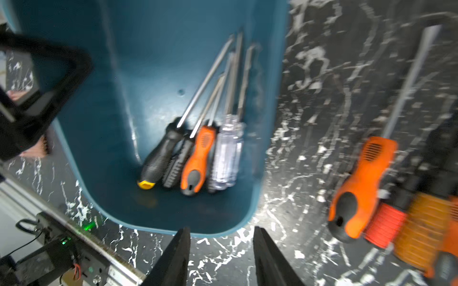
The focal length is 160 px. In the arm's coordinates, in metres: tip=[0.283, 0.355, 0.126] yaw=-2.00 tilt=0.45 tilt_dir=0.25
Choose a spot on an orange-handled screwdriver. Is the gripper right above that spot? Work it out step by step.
Orange-handled screwdriver: at (198, 161)
Where the gripper would land: (249, 176)
Gap right in the image ≈ -0.056 m
Gap up in the image ≈ 0.022 m
Image right, in the arm's axes = (cos(yaw), sin(yaw)) = (cos(-2.00), sin(-2.00)) = (-0.416, -0.909)
Image up, in the arm's axes = (-sin(yaw), cos(yaw)) = (0.909, -0.416)
Move = gap right * image right + gap up * image up = -0.056 * (-0.416, -0.909) + 0.022 * (0.909, -0.416) = (0.043, 0.042) m
Goal = tip + move = (0.283, 0.355) + (0.043, 0.042) = (0.326, 0.397) m
Length of the move = sqrt(0.043^2 + 0.042^2) = 0.060 m
Lined up (within 0.02 m)? 0.060 >= 0.02, so no
